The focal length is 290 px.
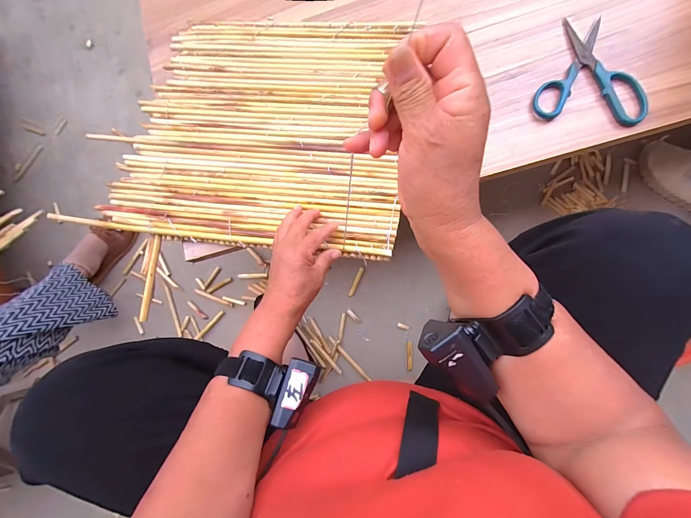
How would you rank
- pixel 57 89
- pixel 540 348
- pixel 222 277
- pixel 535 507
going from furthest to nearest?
pixel 57 89 → pixel 222 277 → pixel 540 348 → pixel 535 507

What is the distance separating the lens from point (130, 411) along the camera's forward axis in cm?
36.7

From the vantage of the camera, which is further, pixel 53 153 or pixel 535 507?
pixel 53 153

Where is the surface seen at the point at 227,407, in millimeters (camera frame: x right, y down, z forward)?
(-114, 144, 285)

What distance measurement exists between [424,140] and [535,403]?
0.213m

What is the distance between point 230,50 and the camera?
1.566 feet

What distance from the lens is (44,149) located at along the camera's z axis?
0.825 metres

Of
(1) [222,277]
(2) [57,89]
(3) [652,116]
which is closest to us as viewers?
(3) [652,116]

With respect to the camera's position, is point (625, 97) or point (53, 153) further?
point (53, 153)

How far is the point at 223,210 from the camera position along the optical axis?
44.9 centimetres

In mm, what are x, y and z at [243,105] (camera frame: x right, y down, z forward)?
(-162, -243, 466)

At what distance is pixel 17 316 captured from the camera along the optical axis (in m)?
0.518

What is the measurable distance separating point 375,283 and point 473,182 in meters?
0.531

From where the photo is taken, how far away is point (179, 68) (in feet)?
1.565

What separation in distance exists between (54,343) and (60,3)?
1.023 metres

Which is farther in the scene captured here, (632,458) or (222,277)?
(222,277)

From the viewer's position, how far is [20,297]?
54.8 centimetres

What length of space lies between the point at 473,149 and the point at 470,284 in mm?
91

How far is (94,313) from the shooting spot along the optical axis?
0.640 metres

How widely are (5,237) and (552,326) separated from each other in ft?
3.022

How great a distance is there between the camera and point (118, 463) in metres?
0.345

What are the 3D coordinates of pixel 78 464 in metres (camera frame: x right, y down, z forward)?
(-0.289, 0.222, 0.318)

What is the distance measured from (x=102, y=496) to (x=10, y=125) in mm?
1073
